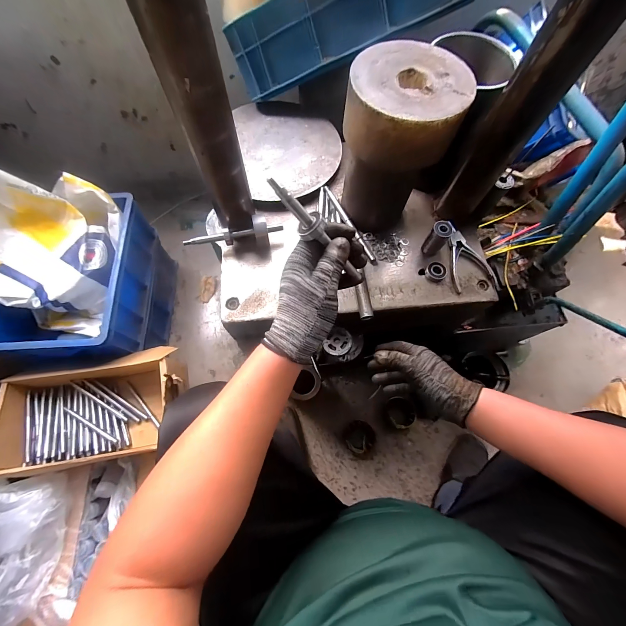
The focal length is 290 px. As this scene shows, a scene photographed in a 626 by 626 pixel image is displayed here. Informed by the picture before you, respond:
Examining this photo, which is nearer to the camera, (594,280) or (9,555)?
(9,555)

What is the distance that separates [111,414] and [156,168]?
2.711 ft

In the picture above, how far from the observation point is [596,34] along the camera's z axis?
283 mm

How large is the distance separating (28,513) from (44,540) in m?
0.072

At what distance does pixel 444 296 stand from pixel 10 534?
939 millimetres

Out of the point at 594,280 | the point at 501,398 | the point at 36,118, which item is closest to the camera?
the point at 501,398

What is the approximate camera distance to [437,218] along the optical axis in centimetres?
54.4

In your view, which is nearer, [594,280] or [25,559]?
[25,559]

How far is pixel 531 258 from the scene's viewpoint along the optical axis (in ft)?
1.971

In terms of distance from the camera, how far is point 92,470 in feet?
2.172

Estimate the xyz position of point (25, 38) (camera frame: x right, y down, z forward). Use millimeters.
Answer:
(-691, -658, 692)

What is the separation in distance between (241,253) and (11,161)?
38.56 inches

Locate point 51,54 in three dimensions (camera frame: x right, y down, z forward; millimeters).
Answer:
(-655, -648, 721)

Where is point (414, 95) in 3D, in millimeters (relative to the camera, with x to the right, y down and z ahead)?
(116, -248, 329)

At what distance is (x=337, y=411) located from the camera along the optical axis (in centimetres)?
82.7

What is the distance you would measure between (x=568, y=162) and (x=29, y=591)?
4.508ft

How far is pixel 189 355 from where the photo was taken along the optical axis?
0.863 m

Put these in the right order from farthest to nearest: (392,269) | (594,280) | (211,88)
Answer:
(594,280) > (392,269) > (211,88)

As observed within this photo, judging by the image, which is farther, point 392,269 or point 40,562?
point 40,562

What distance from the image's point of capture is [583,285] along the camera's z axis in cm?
105.7

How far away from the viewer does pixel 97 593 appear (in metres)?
0.229

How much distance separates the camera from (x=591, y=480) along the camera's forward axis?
29.8 centimetres

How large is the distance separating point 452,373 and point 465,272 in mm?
195
